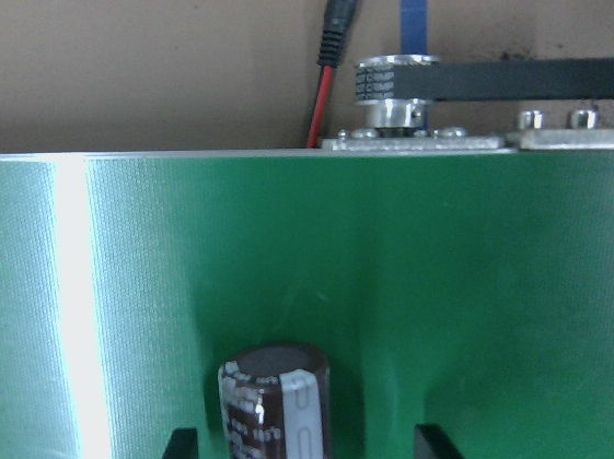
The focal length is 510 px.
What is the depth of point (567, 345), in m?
0.15
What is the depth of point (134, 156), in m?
0.14
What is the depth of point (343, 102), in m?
0.20
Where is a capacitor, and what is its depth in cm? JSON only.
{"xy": [275, 387], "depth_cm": 13.0}
